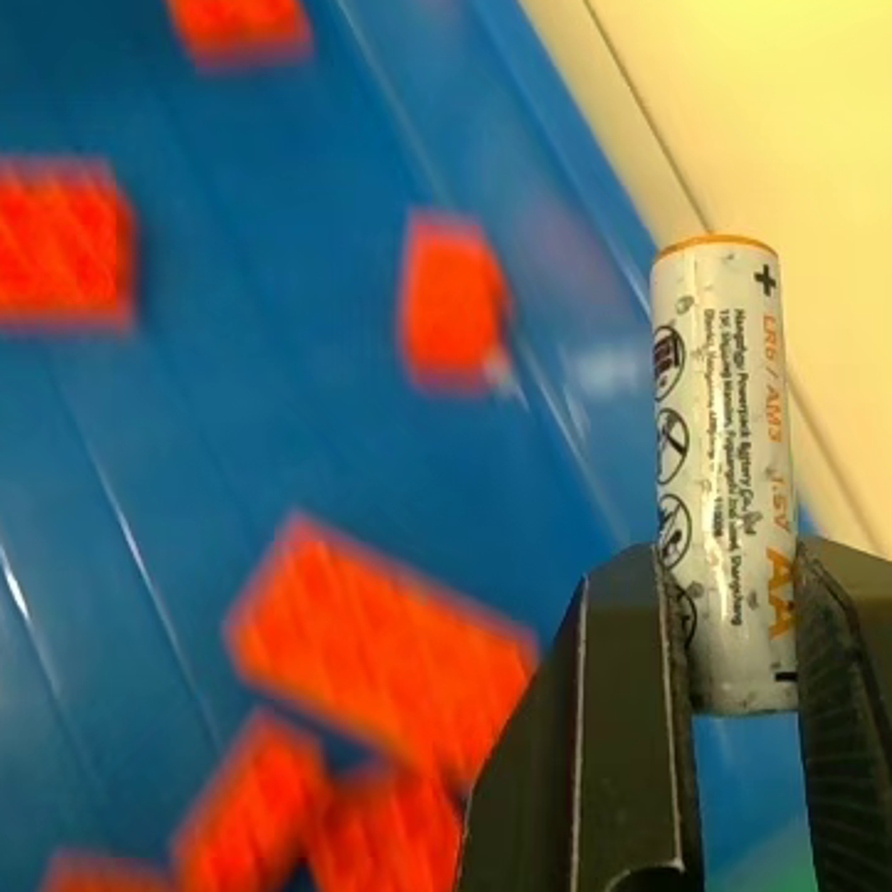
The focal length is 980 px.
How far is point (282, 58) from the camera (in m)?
0.259
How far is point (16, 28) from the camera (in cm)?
24.1
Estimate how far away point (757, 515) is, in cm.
9.6
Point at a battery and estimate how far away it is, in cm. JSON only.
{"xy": [725, 463], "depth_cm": 9.7}
